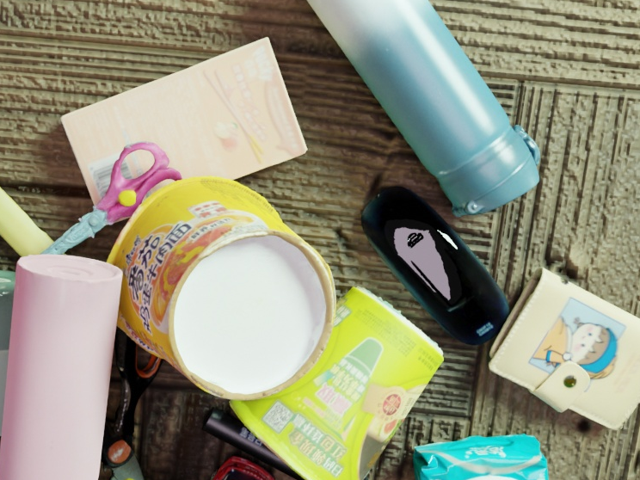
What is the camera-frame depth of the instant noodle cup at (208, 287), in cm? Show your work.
Opposite edges: (127, 221), (320, 357)
Actual span across the view ≈ 15.5 cm
Span in the image = √((320 − 127)² + (357 − 221)²) = 236 px
Focal length ≈ 790 px
Depth = focal length × actual span ÷ span in the image = 790 × 15.5 ÷ 236 = 51.9 cm
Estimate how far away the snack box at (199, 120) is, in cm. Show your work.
Opposite edges: (81, 173), (289, 95)
Actual span across the view ≈ 15.8 cm
Span in the image = √((289 − 81)² + (173 − 95)²) = 222 px
Depth = focal length × actual span ÷ span in the image = 790 × 15.8 ÷ 222 = 56.2 cm
